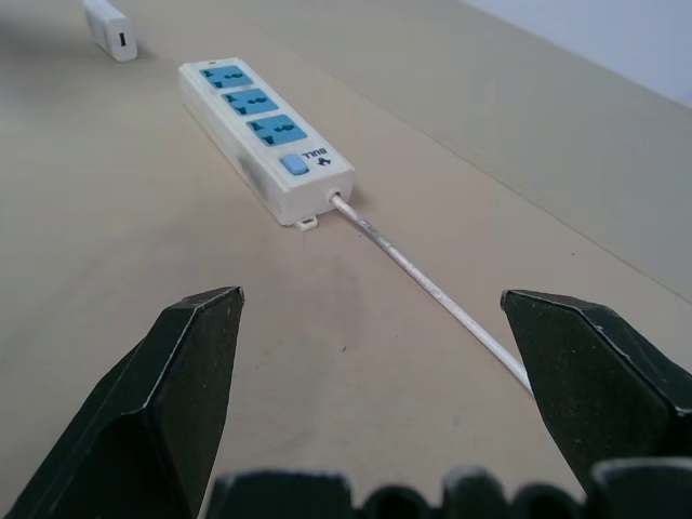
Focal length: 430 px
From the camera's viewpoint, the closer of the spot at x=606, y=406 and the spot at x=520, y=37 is the spot at x=606, y=406.
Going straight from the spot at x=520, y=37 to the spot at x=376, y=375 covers 62 cm.
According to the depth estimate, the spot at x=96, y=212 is 26 cm from the camera.
